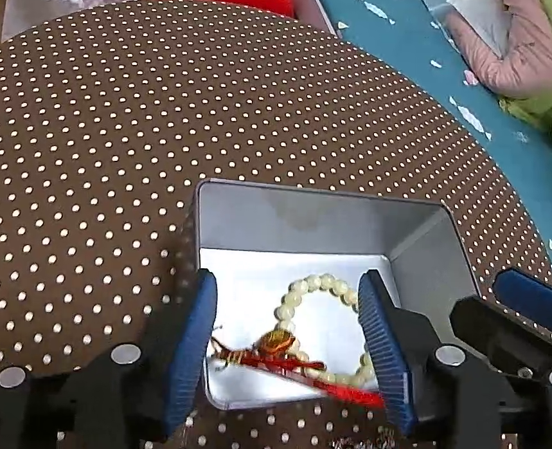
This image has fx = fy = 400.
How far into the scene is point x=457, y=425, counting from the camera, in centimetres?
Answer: 6 centimetres
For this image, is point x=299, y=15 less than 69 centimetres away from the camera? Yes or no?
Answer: no
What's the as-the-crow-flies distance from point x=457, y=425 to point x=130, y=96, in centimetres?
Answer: 28 centimetres
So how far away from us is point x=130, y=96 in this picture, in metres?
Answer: 0.26 metres
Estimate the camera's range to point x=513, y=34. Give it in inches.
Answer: 42 inches
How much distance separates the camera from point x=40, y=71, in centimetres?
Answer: 25 centimetres
